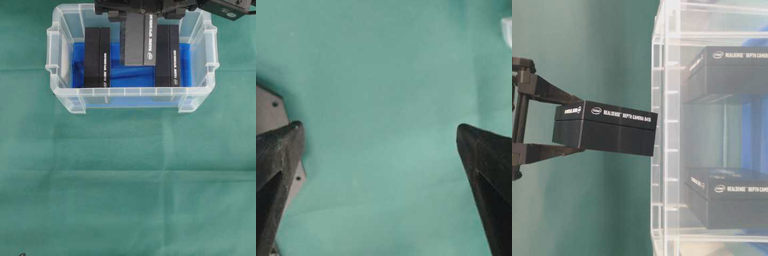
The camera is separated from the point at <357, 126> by 0.43 metres.
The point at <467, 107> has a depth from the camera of 0.44 metres.
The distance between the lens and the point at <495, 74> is 0.42 metres.
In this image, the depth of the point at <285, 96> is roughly 0.41 metres.
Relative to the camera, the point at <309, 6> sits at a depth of 0.37 metres.
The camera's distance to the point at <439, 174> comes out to 0.47 metres.
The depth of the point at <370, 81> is 0.41 metres.
